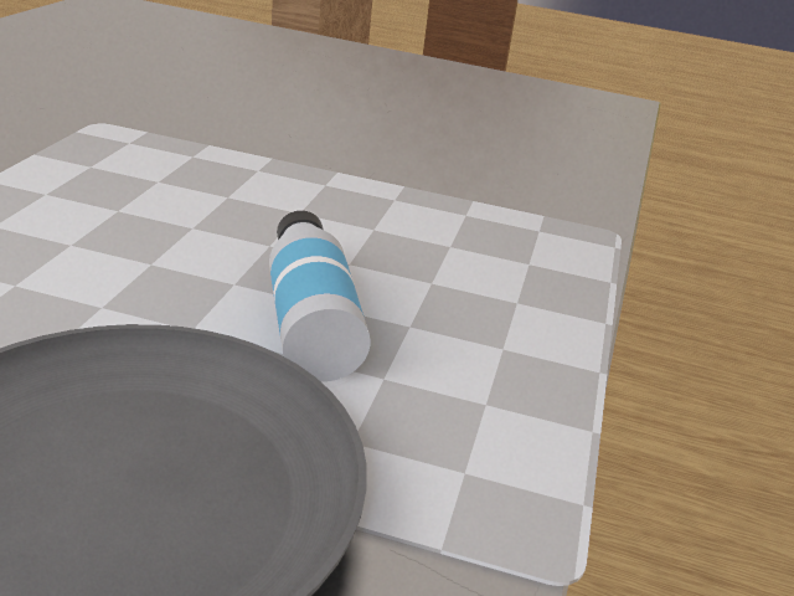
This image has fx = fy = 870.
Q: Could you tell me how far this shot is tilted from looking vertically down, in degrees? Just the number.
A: 59
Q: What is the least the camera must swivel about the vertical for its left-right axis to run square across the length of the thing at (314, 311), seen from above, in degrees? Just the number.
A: 15
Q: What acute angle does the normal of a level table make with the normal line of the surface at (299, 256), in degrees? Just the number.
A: 23
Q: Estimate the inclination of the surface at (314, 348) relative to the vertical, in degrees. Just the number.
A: 0
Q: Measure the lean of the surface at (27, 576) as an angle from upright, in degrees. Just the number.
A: 90
